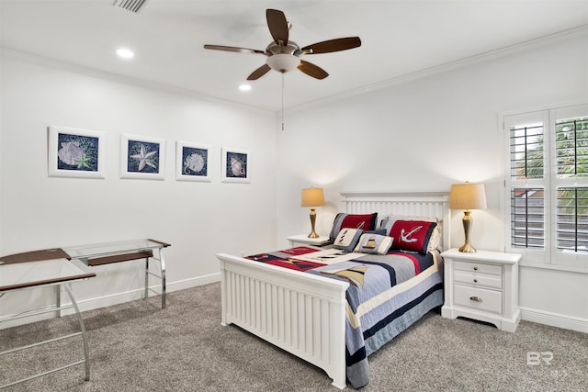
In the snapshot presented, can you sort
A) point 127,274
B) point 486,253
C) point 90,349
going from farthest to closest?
1. point 127,274
2. point 486,253
3. point 90,349

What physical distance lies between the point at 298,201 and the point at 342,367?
3323mm

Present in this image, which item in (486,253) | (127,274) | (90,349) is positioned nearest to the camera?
(90,349)

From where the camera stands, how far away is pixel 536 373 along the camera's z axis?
7.09ft

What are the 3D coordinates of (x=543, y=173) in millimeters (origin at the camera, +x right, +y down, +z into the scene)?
(2333, -206, 2941)

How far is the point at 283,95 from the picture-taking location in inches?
180

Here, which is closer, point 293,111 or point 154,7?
point 154,7

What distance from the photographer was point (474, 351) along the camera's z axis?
246 cm

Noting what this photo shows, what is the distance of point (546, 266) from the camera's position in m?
2.94

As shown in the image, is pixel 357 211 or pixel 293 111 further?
pixel 293 111

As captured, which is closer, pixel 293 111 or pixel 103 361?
pixel 103 361

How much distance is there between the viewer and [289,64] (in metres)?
2.48

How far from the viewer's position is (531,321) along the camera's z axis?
2998 mm

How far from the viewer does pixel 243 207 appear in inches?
196

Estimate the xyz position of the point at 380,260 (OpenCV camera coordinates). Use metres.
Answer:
(0.80, 0.59, 2.90)

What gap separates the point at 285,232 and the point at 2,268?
3619 millimetres

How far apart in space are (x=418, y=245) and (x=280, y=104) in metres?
3.03

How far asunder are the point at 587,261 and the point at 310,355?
8.41 ft

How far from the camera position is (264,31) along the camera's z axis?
279 cm

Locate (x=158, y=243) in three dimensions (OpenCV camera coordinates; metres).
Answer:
(-1.53, 0.54, 3.56)

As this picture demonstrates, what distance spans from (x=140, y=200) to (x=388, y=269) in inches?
119

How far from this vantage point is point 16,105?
10.1 feet

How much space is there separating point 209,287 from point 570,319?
12.9 feet
